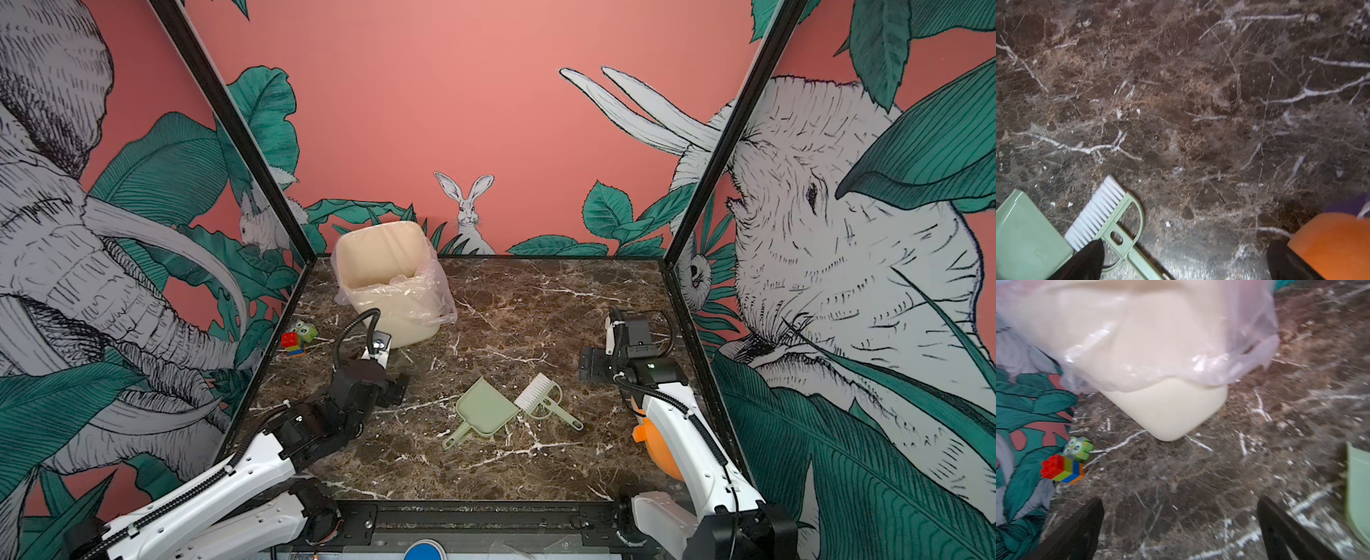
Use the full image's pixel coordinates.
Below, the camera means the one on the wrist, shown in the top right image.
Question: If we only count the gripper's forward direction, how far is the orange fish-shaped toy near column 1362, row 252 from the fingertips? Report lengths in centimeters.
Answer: 1.7 cm.

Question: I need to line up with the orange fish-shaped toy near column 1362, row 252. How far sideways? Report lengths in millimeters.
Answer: Around 132 mm right.

